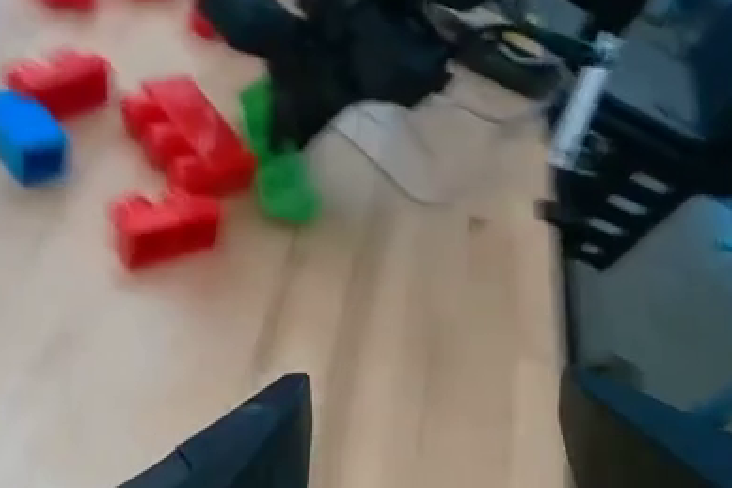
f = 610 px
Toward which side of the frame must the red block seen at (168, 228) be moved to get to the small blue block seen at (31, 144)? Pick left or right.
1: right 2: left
2
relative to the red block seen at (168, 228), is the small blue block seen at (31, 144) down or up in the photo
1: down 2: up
2
